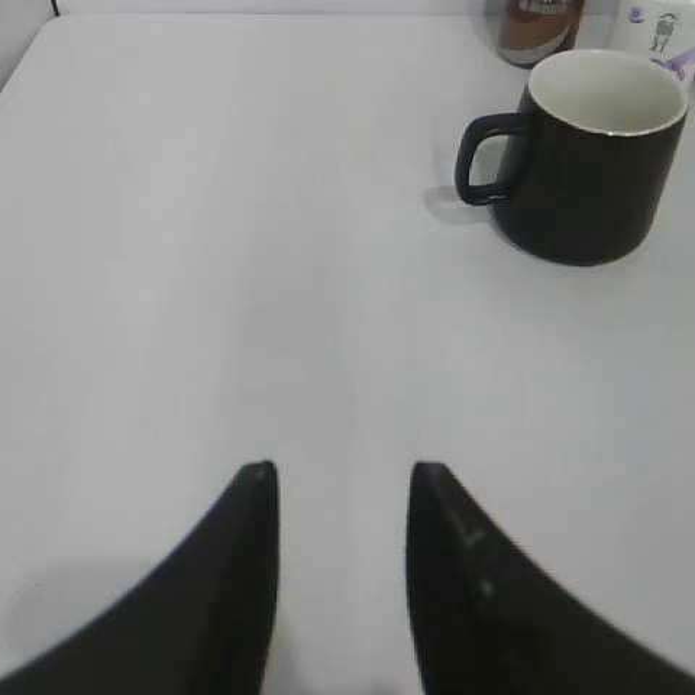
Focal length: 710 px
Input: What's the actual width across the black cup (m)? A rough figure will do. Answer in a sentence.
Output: My estimate is 0.10 m.
